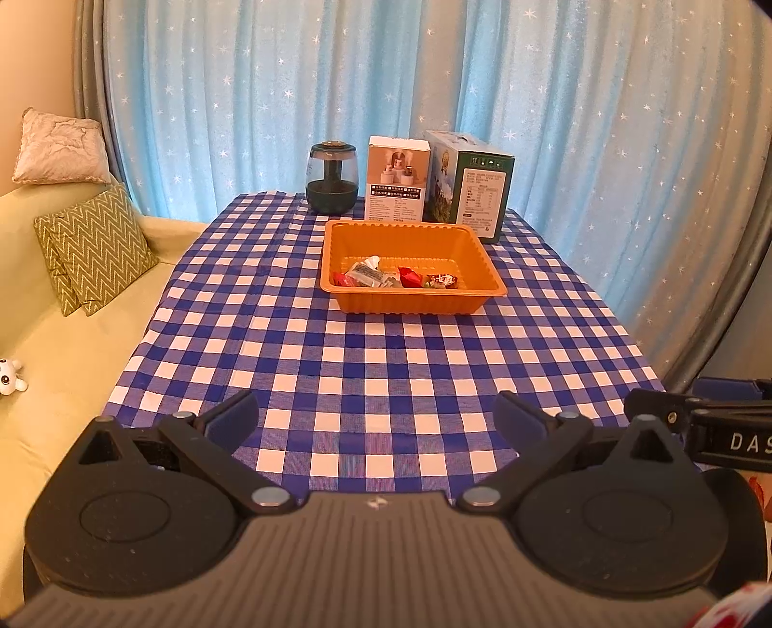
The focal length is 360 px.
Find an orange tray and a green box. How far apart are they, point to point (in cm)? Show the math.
Orange tray: at (413, 302), depth ≈ 53.0 cm
Green box: at (471, 186), depth ≈ 68.8 cm
Offset in the image plane ≈ 27.5 cm
Depth offset = 68.8 - 53.0 = 15.8 cm
Straight-line distance = √(offset in the image plane² + depth offset²) = √(27.5² + 15.8²) = 31.7 cm
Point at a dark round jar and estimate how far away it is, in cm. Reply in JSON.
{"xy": [332, 178], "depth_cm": 81.9}
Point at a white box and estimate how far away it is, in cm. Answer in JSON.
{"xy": [397, 179], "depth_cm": 76.0}
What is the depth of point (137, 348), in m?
0.436
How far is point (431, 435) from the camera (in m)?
0.381
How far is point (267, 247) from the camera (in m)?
0.688
